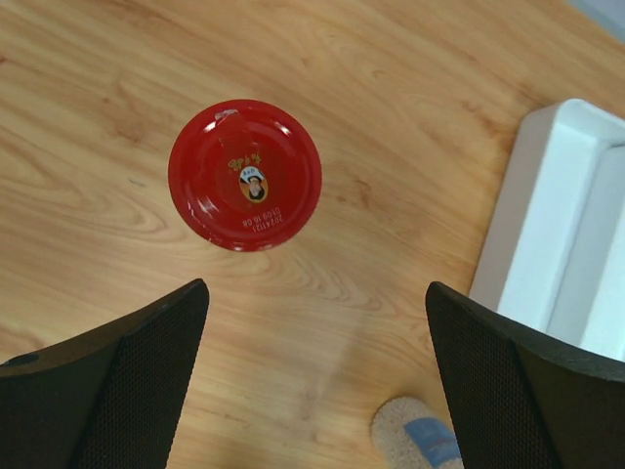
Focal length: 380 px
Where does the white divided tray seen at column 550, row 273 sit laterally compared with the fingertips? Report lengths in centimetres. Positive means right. +21.9
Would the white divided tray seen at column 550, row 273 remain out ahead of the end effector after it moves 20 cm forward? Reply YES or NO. NO
